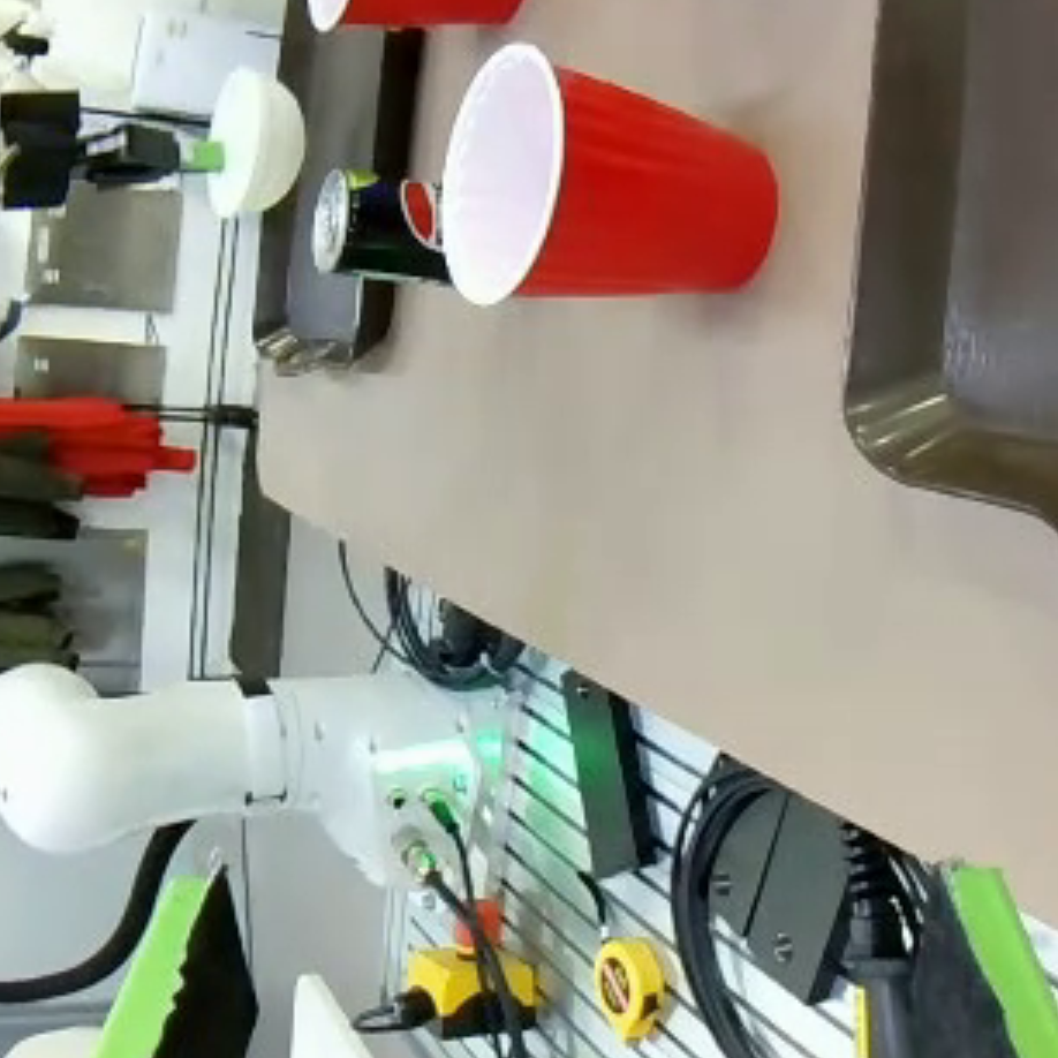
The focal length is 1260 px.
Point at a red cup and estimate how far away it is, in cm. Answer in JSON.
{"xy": [589, 188], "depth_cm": 41.5}
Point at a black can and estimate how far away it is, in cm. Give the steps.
Pixel: (375, 223)
Opposite edges: (377, 279), (391, 179)
Apparent size = √((391 - 377)² + (279 - 179)²) = 101 px
True size ≈ 5.0 cm
Distance = focal length · true size / apparent size = 1260 · 5.0 / 101 = 62.4 cm
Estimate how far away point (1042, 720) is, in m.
0.35
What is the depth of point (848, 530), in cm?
43.4
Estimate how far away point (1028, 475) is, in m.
0.34
